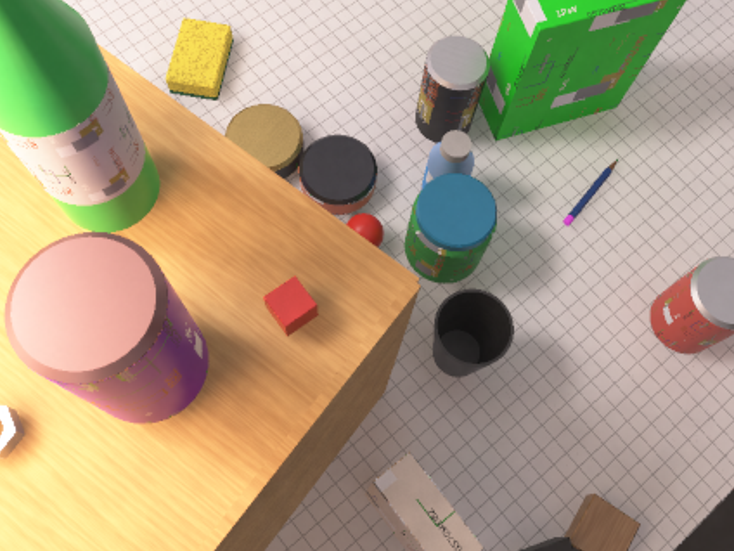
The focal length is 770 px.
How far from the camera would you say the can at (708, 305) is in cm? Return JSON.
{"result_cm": 71.5}
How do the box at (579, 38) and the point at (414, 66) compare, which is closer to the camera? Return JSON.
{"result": "box at (579, 38)"}
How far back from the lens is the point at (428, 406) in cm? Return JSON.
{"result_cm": 78.5}
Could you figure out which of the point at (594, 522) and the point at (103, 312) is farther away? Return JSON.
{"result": "point at (594, 522)"}
